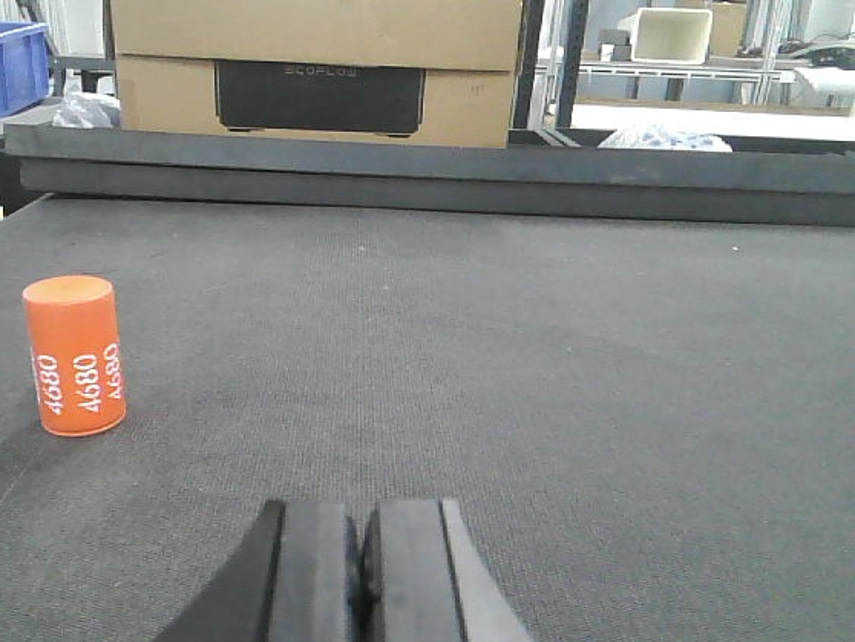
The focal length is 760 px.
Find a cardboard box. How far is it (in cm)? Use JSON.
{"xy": [325, 69], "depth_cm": 89.7}
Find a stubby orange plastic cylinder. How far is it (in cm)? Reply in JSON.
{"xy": [69, 310], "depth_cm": 40.2}
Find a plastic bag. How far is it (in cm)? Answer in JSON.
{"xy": [638, 137], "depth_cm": 169.0}
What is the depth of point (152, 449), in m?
0.415
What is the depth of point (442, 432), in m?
0.444
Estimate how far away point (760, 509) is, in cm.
39.0
